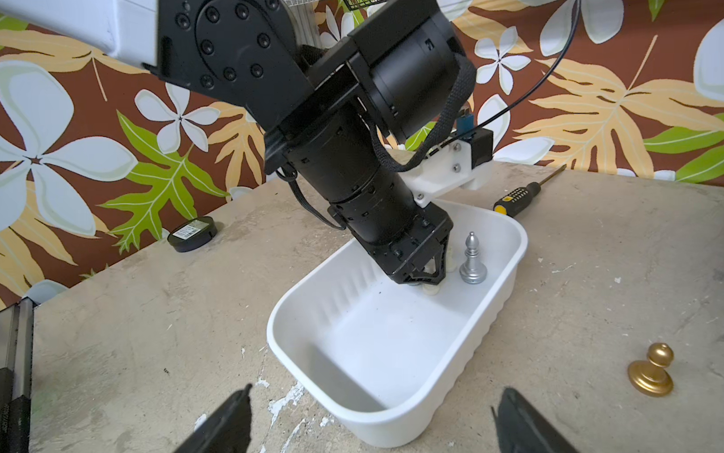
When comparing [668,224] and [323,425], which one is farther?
[668,224]

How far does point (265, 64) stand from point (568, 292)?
32.6 cm

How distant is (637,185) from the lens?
41.2 cm

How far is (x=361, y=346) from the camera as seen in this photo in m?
0.301

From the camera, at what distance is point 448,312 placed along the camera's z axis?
308mm

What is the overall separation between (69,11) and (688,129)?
635 millimetres

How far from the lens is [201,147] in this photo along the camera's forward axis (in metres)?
0.683

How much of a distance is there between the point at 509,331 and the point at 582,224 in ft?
0.641

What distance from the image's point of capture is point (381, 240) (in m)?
0.247

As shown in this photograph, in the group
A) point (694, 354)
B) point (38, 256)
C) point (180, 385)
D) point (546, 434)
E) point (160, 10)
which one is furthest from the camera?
point (38, 256)

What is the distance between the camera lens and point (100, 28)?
0.149m

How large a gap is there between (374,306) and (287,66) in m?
0.247

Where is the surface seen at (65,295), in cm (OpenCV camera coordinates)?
(-50.5, 11.1, 52.8)

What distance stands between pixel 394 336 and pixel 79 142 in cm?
62.8

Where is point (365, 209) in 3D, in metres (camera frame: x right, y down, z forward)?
(0.003, -0.011, 0.222)

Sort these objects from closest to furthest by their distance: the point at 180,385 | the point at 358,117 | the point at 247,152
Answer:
1. the point at 358,117
2. the point at 180,385
3. the point at 247,152

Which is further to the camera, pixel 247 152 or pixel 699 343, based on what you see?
pixel 247 152

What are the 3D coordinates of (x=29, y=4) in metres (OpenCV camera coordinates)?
(-0.152, -0.094, 0.145)

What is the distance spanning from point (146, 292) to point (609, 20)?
765 mm

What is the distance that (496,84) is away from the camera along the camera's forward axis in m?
0.544

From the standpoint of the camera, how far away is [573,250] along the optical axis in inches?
13.46

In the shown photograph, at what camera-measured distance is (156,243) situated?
1.995ft

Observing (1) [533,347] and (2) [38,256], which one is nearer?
(1) [533,347]
